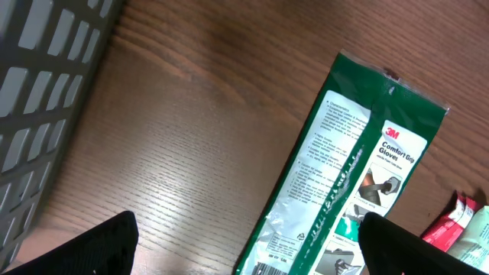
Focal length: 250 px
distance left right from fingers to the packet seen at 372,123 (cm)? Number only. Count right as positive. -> +13.0
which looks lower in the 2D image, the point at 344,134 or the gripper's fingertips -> the gripper's fingertips
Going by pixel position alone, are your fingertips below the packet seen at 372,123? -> yes
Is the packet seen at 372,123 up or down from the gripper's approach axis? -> down
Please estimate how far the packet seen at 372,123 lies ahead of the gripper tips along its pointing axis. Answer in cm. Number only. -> 16.5
